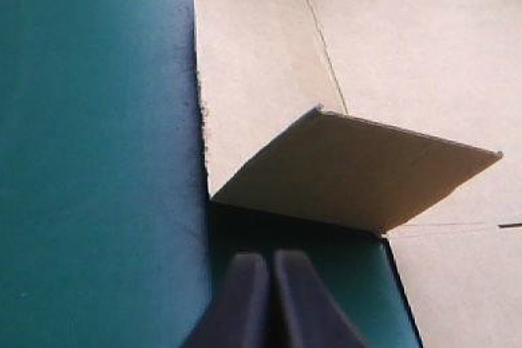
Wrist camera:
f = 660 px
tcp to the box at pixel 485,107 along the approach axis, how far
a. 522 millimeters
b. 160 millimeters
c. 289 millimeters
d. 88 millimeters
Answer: c.
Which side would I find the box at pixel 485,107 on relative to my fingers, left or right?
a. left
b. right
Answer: b.
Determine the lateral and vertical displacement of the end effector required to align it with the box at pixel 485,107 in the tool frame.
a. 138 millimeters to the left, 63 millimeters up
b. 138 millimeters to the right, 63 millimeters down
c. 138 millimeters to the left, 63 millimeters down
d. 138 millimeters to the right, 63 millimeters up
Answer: b.
